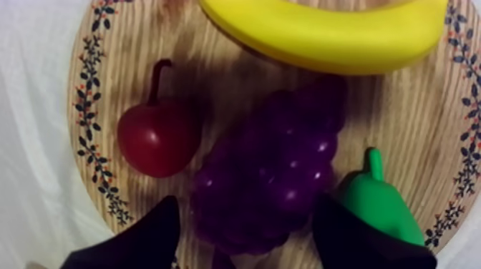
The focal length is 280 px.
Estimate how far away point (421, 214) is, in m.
0.169
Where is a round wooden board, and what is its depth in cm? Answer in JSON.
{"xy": [413, 115], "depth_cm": 15.7}
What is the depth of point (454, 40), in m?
0.132
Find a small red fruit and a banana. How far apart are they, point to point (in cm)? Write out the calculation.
Small red fruit: pixel (159, 128), depth ≈ 14.7 cm
Banana: pixel (368, 42), depth ≈ 12.9 cm
Gap across the image ≈ 12.1 cm
Depth gap = 14.7 − 12.9 = 1.8 cm
Distance = √(gap across the image² + depth gap²) = √(12.1² + 1.8²) = 12.2 cm
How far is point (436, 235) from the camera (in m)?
0.167
